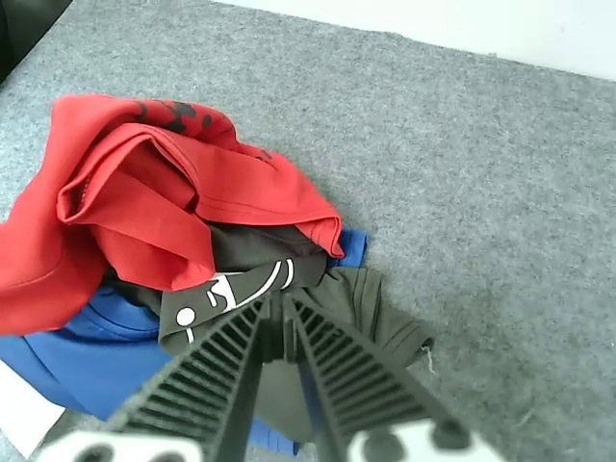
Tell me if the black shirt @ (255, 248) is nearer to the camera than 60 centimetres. yes
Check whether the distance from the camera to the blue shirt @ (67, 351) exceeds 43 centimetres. no
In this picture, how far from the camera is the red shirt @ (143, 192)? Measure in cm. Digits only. 22.0
